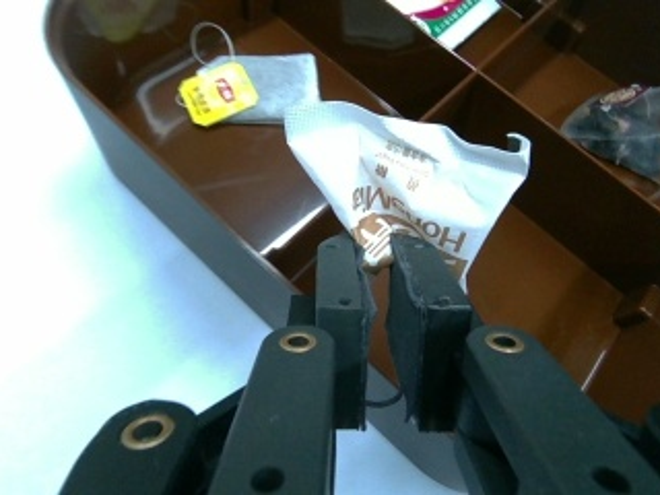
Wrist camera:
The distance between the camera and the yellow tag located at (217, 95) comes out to 8.2 inches.
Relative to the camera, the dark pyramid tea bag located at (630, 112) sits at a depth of 8.7 inches.
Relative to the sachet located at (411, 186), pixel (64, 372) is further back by 2.4 inches.
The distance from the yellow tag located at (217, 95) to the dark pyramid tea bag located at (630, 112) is 8.0 inches.
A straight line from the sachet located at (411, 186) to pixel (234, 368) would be 4.3 inches long.
